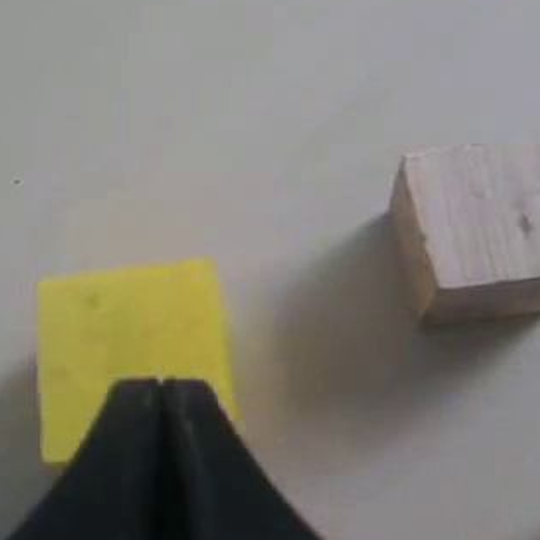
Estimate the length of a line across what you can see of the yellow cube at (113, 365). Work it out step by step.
Real size ≈ 6.1 cm
Endpoints: (37, 375), (228, 352)
Size in pixels = √((228 - 37)² + (375 - 352)²) = 192 px
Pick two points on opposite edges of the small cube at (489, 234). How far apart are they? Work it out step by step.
Real size ≈ 6.4 cm
Endpoints: (478, 144), (500, 318)
Size in pixels = √((500 - 478)² + (318 - 144)²) = 175 px
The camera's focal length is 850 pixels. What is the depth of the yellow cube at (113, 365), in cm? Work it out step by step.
Distance from the camera = focal length × real size / size in pixels = 850 × 6.1 / 192 = 27.0 cm
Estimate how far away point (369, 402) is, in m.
0.310
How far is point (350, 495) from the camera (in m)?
0.299
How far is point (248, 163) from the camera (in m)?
0.353
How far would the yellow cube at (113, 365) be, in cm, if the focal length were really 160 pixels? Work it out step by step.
Distance from the camera = focal length × real size / size in pixels = 160 × 6.1 / 192 = 5.1 cm
